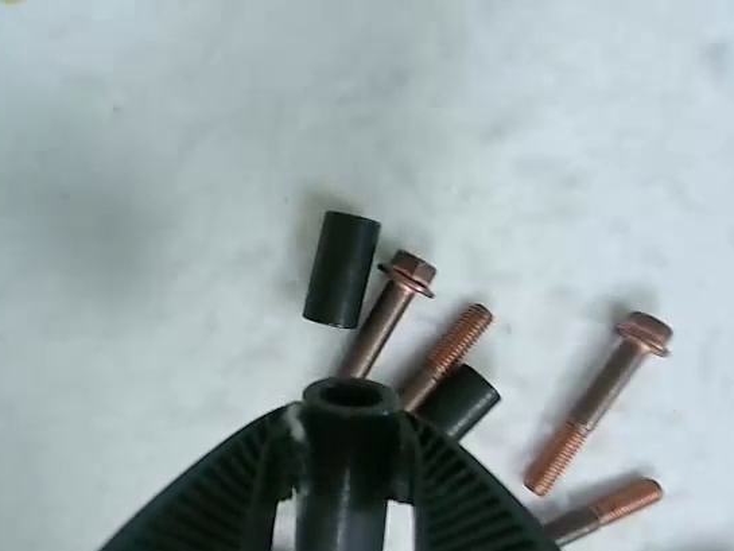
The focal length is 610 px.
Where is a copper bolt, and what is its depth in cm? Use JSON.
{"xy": [644, 336], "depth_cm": 20.8}
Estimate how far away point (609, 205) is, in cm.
21.0
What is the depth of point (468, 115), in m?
0.194
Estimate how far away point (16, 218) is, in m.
0.171
